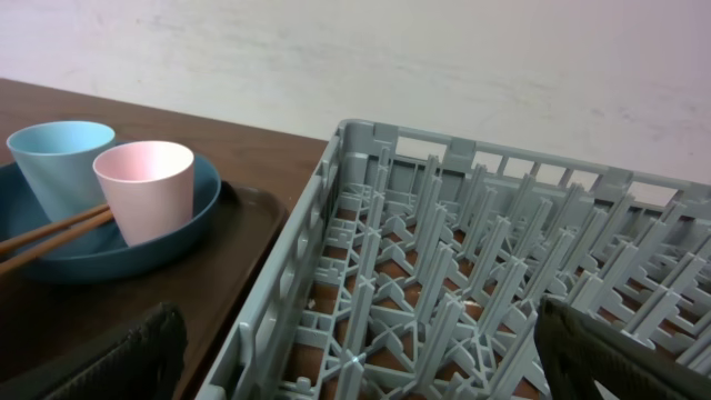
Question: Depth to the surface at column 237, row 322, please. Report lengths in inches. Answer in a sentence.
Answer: The surface at column 237, row 322 has a depth from the camera of 6.6 inches.

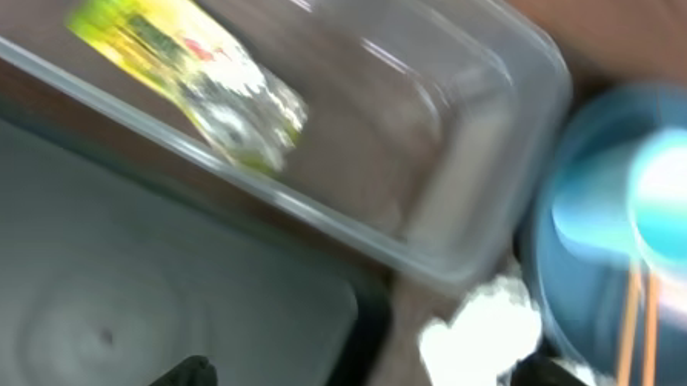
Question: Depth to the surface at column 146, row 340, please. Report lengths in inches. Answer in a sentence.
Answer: The surface at column 146, row 340 has a depth from the camera of 10.9 inches.

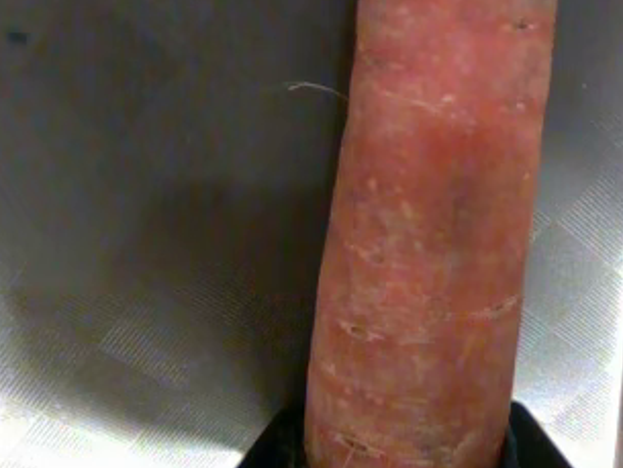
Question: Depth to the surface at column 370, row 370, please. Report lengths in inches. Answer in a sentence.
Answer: The surface at column 370, row 370 has a depth from the camera of 2.8 inches.

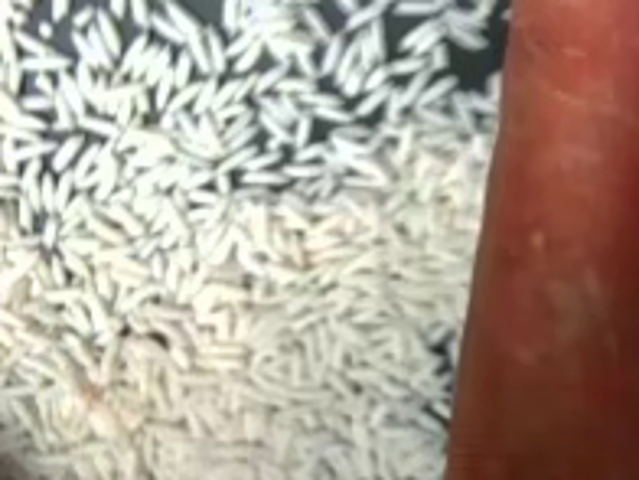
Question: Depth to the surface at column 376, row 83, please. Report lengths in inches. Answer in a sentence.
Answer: The surface at column 376, row 83 has a depth from the camera of 6.3 inches.

